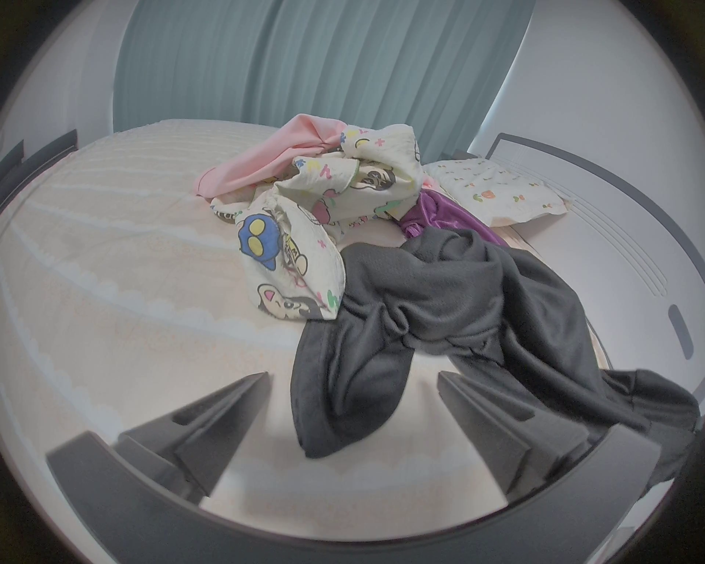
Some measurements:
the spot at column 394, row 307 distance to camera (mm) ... 117
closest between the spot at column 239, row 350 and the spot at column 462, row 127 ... spot at column 239, row 350
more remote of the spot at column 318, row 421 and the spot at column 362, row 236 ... spot at column 362, row 236
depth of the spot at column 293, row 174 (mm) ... 155
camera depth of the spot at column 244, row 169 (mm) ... 144
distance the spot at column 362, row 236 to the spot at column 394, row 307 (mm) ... 131
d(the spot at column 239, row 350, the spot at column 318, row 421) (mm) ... 60
